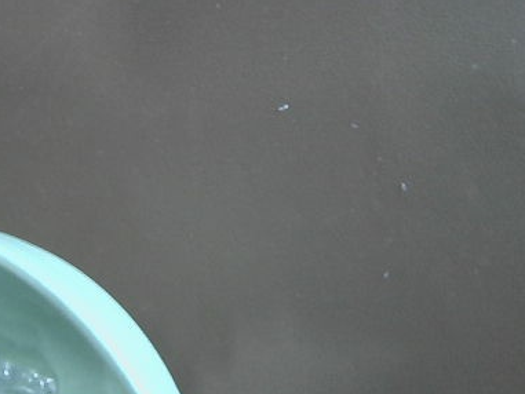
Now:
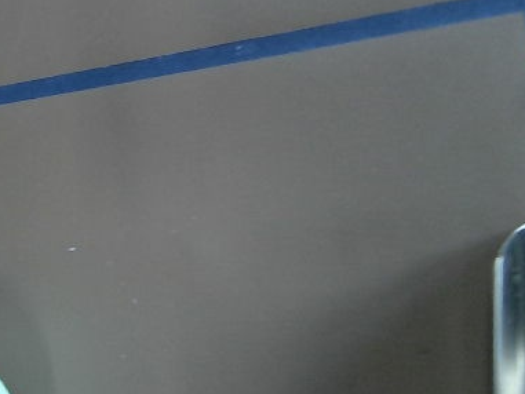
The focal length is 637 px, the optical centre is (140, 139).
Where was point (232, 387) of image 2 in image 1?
out of view
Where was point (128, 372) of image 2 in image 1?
[392, 298]
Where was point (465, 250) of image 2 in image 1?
out of view
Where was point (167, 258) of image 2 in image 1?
[460, 112]
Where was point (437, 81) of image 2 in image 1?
out of view
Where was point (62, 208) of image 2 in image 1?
[261, 42]
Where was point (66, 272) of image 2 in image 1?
[274, 144]
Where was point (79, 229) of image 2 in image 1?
[293, 74]
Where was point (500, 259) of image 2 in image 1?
out of view
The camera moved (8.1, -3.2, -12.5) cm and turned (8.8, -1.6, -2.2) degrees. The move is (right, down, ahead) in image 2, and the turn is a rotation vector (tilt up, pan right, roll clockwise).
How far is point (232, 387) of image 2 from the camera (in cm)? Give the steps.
Same point in image 1: out of view, so can't triangulate
Depth by eye ~ 28.2 cm
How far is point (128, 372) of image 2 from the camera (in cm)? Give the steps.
Same point in image 1: (392, 298)
Lens distortion: small
Corrected for the turn = (392, 298) rotated by (-8.8, 1.6, 2.2) degrees = (419, 420)
Parallax in x = 419 - 128 = 291 px
Pixels from centre = 419 - 140 = 279 px
Depth = (focal length * move right - pixels from centre * move ahead) / parallax = (637 * 8.1 - 279 * (-12.5)) / 291 = (5159.7 - (-3487.5)) / 291 = 8647.2 / 291 = 29.7 cm
